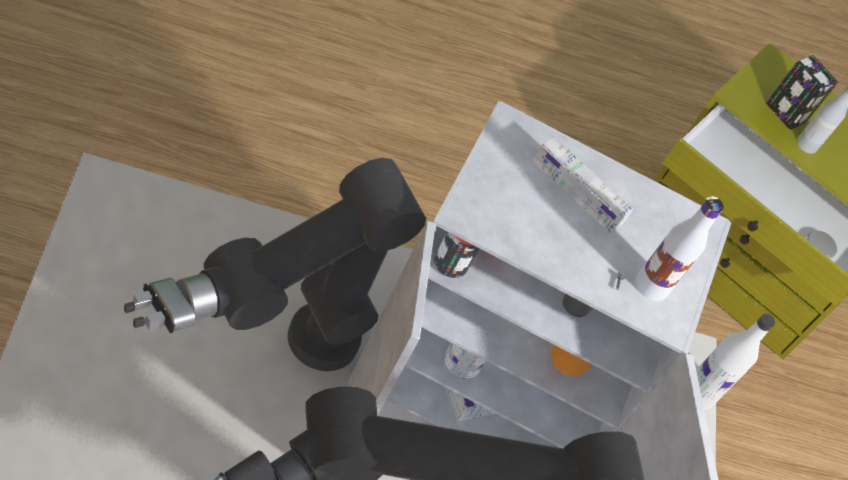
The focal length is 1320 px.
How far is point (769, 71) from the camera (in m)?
3.58
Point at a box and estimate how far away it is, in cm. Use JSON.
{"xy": [582, 184], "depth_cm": 221.7}
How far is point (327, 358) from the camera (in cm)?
254.0
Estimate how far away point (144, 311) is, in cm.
252.5
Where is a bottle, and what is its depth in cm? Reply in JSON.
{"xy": [731, 360], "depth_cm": 262.3}
